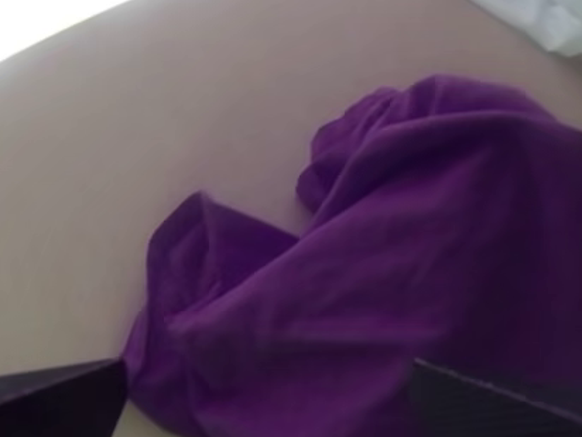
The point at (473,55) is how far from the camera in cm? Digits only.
47.9
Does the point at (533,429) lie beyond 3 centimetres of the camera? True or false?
True.
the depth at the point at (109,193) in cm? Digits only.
33.3
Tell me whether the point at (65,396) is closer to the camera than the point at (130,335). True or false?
True.
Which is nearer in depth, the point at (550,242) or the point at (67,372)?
point at (67,372)
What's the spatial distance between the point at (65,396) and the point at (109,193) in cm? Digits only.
27.6
